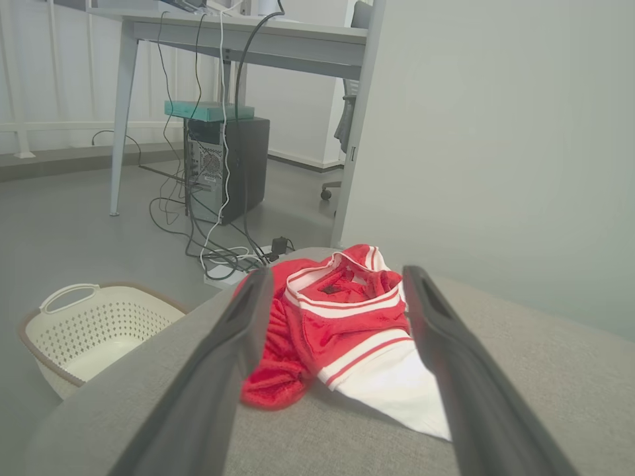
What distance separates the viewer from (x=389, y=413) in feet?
0.793

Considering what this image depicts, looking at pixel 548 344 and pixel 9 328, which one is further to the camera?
pixel 9 328

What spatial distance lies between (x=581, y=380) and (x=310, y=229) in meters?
1.463

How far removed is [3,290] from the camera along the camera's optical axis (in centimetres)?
92.2

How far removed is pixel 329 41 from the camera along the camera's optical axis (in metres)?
0.824

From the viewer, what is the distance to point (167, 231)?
4.634ft

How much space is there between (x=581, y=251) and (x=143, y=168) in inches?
94.11

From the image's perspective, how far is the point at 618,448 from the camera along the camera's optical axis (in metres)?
0.229

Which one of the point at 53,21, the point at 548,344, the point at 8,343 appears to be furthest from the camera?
the point at 53,21

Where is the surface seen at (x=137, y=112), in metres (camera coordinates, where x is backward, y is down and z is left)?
(-2.338, -0.864, 1.233)

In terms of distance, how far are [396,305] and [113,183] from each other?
4.822 ft

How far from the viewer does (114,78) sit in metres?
2.145

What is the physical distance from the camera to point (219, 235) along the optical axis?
1437mm

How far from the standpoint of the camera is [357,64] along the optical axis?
2.644ft

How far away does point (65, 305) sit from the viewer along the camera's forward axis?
2.288 ft

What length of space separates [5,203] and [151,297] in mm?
1258

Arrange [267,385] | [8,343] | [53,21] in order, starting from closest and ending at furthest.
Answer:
[267,385] → [8,343] → [53,21]

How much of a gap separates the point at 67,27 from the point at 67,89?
32.1 centimetres

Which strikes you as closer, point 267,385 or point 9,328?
point 267,385

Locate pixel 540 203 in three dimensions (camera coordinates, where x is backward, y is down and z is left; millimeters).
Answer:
(-648, -74, -467)

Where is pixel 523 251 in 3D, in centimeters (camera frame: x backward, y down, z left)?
(-68.6, 3.0, -45.8)

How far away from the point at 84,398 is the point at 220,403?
0.289 metres

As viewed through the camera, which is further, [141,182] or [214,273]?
[141,182]
